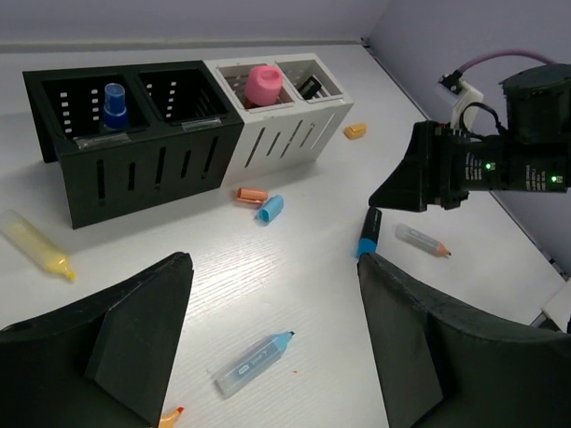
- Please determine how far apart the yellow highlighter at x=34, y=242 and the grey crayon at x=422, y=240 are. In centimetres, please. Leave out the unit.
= 52.2
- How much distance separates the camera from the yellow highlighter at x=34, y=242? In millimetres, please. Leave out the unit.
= 375
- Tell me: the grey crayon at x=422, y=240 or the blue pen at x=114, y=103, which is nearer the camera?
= blue pen
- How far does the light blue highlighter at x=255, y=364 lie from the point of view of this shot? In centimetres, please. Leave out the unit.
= 38.5
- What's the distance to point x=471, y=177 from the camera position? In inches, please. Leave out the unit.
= 15.3
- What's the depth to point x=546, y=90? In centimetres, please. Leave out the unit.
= 31.0
